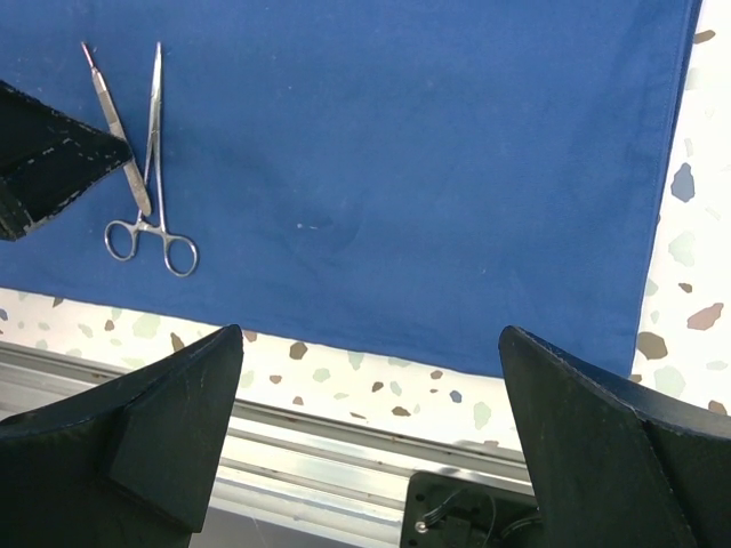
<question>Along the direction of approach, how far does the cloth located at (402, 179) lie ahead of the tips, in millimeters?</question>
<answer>150mm</answer>
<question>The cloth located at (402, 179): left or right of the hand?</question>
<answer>right</answer>
